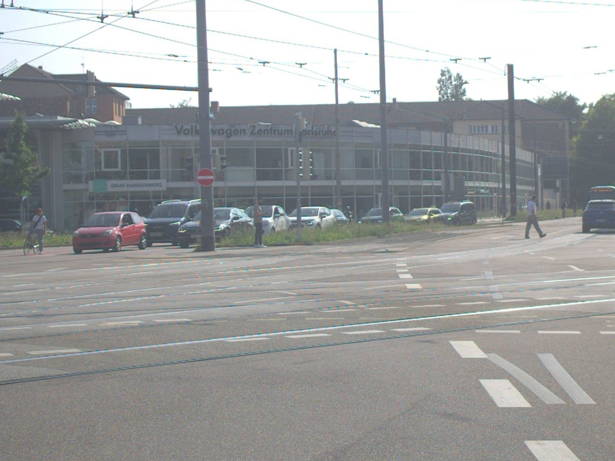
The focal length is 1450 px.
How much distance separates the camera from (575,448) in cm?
924

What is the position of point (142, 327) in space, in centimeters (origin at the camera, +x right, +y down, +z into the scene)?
(-203, 119, 1797)

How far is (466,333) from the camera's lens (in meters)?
16.1

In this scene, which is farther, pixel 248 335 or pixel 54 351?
pixel 248 335

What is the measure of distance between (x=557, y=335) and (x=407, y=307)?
14.9 ft

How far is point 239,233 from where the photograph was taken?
5290cm

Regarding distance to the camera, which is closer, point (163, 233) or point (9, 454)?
point (9, 454)

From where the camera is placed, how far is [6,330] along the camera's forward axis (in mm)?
17609

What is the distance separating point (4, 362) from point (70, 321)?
5.14 m

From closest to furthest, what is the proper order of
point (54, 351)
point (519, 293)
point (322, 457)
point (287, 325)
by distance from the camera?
1. point (322, 457)
2. point (54, 351)
3. point (287, 325)
4. point (519, 293)

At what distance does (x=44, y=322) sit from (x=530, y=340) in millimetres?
6679

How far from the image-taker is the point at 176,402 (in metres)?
11.2

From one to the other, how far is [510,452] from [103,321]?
10484 mm

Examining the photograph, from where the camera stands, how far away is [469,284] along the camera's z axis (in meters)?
25.4

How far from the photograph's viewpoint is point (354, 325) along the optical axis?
17481 mm

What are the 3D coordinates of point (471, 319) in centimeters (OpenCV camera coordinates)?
(201, 109, 1784)

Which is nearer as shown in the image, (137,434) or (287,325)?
(137,434)

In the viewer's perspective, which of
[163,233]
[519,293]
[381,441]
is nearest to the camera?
[381,441]

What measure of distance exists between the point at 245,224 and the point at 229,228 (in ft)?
6.31

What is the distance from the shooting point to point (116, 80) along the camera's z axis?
48689 millimetres

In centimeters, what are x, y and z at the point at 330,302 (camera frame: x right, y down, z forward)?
(34, 107, 2146)

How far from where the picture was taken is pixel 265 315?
63.3 ft

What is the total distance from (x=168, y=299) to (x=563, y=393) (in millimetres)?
12369
